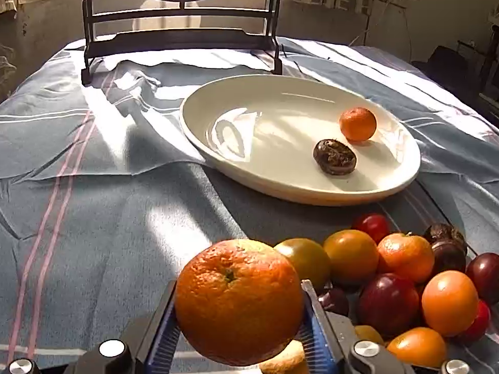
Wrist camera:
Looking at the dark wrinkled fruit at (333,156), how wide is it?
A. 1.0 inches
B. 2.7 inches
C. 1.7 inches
C
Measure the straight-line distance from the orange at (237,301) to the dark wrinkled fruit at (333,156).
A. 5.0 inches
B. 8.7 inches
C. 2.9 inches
B
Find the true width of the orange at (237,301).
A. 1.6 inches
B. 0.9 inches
A
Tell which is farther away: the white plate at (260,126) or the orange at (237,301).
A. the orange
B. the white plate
B
